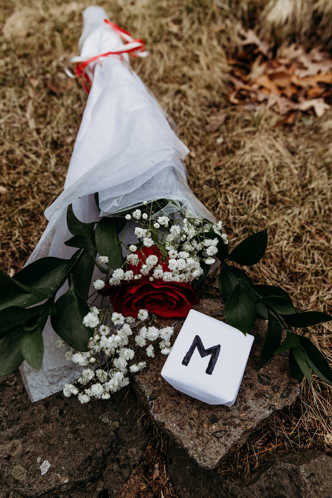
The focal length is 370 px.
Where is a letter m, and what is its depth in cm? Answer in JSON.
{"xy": [203, 354], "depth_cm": 33.7}
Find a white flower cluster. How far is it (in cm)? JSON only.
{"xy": [175, 246], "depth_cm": 35.2}
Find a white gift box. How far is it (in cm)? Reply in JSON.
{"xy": [208, 359], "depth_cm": 33.5}
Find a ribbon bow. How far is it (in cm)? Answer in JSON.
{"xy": [127, 49], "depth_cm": 50.6}
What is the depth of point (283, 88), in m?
0.627
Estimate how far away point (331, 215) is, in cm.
52.2
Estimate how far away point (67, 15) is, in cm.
66.6
